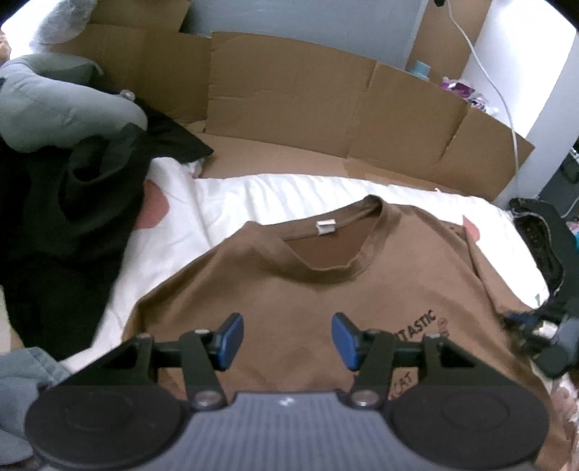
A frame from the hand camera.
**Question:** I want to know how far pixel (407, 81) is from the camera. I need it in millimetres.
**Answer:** 366mm

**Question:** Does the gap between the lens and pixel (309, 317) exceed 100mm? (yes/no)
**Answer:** yes

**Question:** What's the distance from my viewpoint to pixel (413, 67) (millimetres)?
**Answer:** 415mm

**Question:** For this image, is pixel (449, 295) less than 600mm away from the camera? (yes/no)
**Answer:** yes

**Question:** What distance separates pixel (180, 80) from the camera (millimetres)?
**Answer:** 379mm

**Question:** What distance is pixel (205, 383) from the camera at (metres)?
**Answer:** 0.064m

